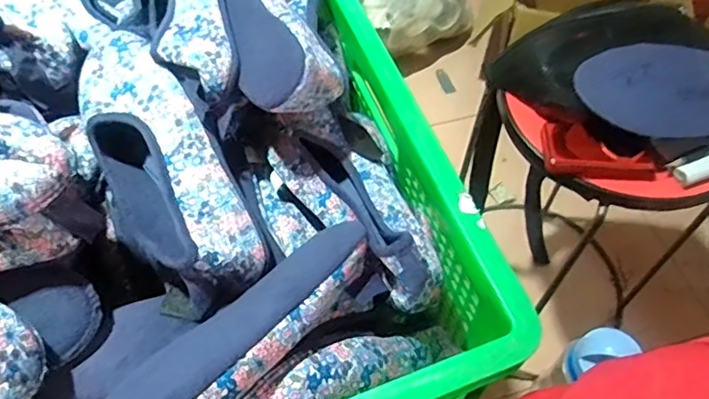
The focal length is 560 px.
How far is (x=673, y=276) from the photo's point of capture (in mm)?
1050

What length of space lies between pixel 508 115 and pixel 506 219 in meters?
0.51

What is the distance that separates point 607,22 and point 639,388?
18.36 inches

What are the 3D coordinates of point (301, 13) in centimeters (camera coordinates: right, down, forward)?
(-5.4, -19.1, 59.3)

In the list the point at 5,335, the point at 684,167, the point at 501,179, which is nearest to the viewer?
the point at 5,335

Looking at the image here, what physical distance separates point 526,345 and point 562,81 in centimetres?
30.3

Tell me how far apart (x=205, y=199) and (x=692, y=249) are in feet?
3.14

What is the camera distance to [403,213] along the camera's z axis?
515 mm

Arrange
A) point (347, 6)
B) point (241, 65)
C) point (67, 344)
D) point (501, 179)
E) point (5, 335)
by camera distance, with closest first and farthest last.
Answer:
point (5, 335) → point (67, 344) → point (241, 65) → point (347, 6) → point (501, 179)

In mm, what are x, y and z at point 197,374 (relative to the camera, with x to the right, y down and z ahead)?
(-100, 112, 356)

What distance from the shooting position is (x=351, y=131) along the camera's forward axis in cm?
54.3

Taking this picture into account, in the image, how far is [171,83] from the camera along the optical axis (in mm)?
514

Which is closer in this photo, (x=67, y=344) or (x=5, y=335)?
(x=5, y=335)

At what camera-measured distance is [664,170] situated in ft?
1.87

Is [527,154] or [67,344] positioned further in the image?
[527,154]

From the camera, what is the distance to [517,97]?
63.4cm

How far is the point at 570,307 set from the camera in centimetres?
102.0

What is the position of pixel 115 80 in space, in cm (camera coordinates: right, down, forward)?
(-21.2, -10.5, 51.4)

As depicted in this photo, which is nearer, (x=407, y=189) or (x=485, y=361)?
(x=485, y=361)

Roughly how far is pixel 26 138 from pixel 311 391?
0.27 m

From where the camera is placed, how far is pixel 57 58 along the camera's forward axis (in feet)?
1.82

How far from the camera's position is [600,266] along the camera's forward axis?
106.7 centimetres

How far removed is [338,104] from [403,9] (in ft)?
2.76
